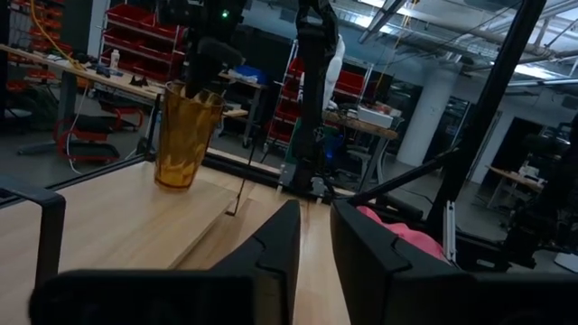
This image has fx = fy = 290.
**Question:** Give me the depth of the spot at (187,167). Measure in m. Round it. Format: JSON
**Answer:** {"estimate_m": 0.47}

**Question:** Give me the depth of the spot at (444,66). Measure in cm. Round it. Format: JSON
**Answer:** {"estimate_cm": 445}

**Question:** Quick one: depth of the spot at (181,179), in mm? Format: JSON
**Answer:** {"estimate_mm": 474}

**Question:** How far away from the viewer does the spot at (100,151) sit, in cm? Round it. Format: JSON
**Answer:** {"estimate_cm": 253}

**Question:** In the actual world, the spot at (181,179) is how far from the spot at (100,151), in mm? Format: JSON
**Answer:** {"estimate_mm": 2545}

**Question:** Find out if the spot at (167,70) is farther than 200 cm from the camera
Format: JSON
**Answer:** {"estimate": true}

